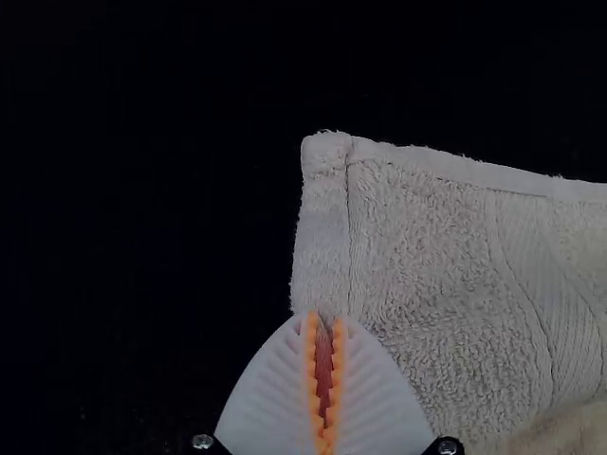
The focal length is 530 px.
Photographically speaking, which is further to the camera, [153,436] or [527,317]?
[153,436]

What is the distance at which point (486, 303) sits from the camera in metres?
0.154

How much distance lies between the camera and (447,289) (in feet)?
0.506

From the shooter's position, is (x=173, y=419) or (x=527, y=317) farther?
(x=173, y=419)

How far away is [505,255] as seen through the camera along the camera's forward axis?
159mm

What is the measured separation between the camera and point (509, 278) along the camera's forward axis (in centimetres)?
15.7

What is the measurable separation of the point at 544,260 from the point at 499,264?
0.017m

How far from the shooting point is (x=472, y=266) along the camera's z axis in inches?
6.20

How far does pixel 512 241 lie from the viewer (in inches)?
6.32

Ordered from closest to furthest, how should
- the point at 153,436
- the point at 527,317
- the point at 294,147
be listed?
1. the point at 527,317
2. the point at 153,436
3. the point at 294,147

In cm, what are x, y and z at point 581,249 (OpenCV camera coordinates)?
(8.6, 0.4, 16.0)

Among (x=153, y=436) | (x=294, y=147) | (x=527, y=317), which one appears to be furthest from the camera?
(x=294, y=147)

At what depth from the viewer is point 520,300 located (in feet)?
0.508

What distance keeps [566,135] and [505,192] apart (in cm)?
11.5

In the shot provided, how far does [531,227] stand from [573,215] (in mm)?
18

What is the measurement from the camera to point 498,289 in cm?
15.6

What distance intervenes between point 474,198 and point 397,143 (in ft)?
0.282

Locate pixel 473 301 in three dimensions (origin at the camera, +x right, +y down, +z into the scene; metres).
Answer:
(0.044, 0.020, 0.154)

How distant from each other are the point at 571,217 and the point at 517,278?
3.1cm

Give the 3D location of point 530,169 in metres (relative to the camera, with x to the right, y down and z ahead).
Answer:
(0.098, -0.033, 0.238)

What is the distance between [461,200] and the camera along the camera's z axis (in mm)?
163

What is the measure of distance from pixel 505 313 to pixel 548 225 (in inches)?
1.36
